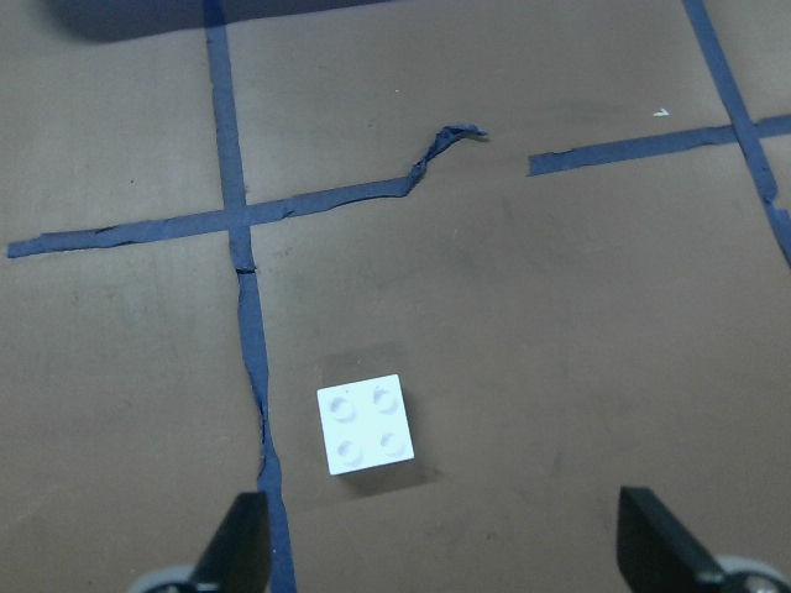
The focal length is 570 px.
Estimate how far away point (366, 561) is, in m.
0.220
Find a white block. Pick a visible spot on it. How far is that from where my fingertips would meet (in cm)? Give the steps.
Where the fingertips would meet: pixel (440, 503), depth ≈ 16.0 cm
White block: pixel (363, 414), depth ≈ 21.5 cm
Ahead = object depth - fingertip depth = 21.5 - 16.0 = 5.5 cm
Right of the fingertips ≈ -2.4 cm
Down from the fingertips ≈ -1.4 cm
Total distance = √(ahead² + right² + down²) = √(5.5² + (-2.4)² + (-1.4)²) = 6.2 cm
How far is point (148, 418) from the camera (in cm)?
23.5
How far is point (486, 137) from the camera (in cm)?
26.8
